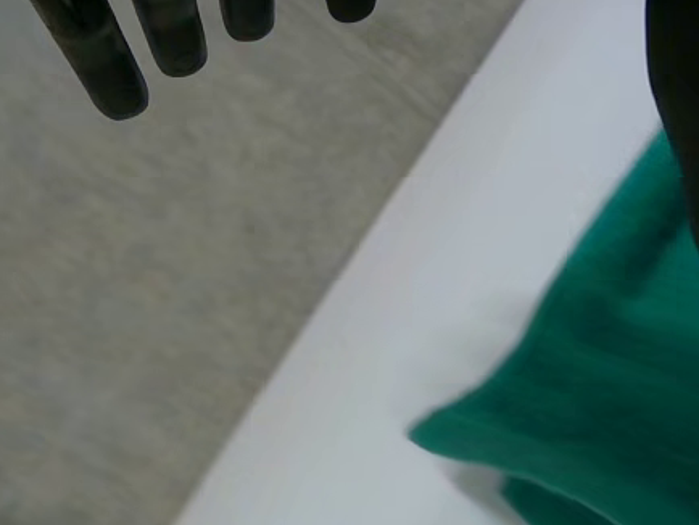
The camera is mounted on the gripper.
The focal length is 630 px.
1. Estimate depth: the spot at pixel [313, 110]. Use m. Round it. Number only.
0.62
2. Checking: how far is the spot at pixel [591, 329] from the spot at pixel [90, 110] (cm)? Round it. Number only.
48
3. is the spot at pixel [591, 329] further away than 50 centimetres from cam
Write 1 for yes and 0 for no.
0
